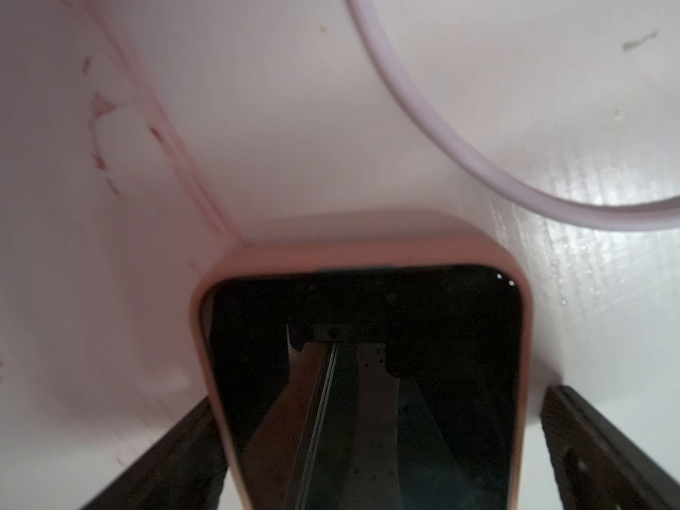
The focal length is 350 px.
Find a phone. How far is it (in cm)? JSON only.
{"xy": [364, 345], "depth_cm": 7.7}
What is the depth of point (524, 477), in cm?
10.7
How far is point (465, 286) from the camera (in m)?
0.071
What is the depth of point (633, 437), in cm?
10.2
